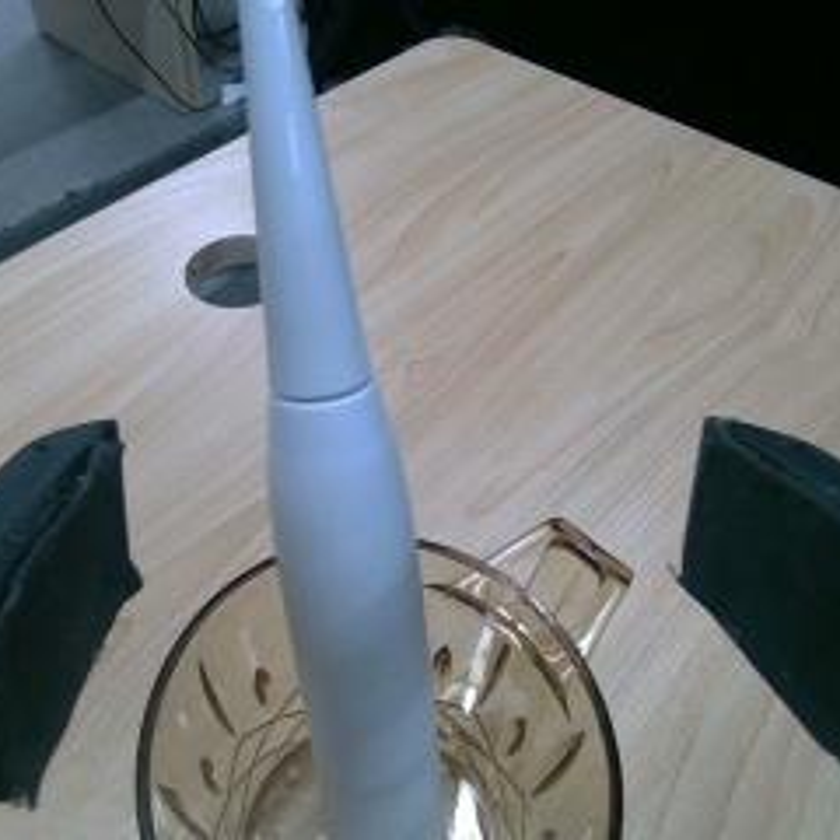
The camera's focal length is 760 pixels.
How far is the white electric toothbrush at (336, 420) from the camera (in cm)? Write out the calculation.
Real size ≈ 1.7 cm
Opposite edges: (270, 429), (381, 414)
Apparent size = √((381 − 270)² + (429 − 414)²) = 112 px
Depth = focal length × real size / apparent size = 760 × 1.7 / 112 = 11.5 cm
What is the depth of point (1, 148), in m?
1.485
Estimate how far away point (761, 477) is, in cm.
8.1
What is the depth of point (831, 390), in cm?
29.4
